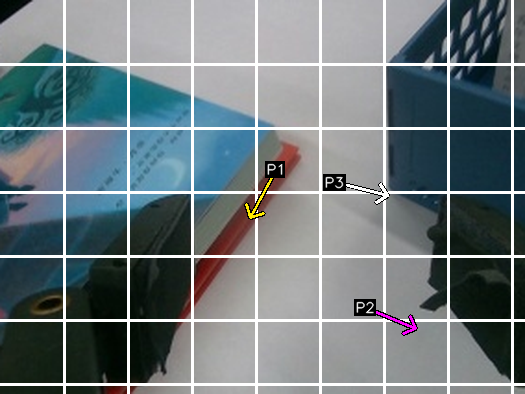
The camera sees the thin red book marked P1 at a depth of 235mm.
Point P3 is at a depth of 223mm.
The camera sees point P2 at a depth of 185mm.
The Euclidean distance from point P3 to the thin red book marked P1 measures 79mm.
